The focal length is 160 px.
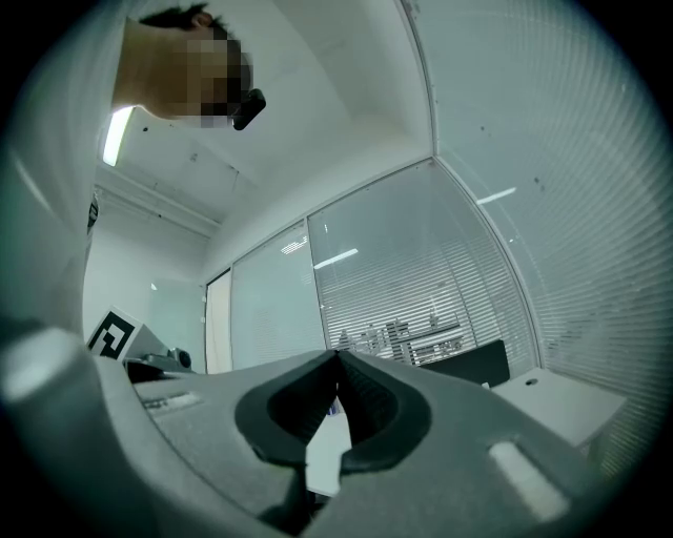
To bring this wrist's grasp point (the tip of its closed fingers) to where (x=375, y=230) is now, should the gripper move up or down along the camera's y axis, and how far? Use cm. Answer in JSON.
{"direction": "up", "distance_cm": 31.5}

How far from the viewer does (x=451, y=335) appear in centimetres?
68.7

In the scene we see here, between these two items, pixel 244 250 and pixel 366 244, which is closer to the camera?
pixel 366 244

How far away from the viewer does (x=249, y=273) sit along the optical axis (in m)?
1.463

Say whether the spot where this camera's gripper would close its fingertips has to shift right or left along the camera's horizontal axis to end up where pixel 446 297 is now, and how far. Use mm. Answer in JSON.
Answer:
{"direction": "right", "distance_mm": 579}

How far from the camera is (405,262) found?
2.907ft

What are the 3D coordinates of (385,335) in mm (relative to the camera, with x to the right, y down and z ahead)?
(260, 369, 836)

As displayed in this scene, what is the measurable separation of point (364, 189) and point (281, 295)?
3.476 ft

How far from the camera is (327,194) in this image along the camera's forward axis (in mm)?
1265

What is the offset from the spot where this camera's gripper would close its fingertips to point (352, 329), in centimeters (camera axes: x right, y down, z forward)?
(8.9, 30.4, 81.3)

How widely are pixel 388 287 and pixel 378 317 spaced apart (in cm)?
18.7

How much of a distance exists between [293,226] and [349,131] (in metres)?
1.254

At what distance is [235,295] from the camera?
58.63 inches

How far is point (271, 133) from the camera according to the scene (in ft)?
4.521

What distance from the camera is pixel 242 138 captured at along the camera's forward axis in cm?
129.2

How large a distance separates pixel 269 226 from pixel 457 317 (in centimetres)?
168.1

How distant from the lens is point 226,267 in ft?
5.495

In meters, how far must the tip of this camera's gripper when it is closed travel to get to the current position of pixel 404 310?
0.825

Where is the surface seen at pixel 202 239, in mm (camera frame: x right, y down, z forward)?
(-2139, -491, 2004)

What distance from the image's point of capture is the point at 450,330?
2.287 ft

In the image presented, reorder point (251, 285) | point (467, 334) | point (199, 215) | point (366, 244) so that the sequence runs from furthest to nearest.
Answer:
point (199, 215)
point (251, 285)
point (366, 244)
point (467, 334)

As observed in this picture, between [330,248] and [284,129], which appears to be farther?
[284,129]

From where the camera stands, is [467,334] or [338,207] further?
[338,207]

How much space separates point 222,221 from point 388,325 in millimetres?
2657

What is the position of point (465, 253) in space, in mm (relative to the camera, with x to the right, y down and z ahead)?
(704, -93, 747)

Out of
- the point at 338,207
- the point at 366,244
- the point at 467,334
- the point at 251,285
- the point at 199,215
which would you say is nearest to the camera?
the point at 467,334

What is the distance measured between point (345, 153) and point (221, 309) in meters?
2.166
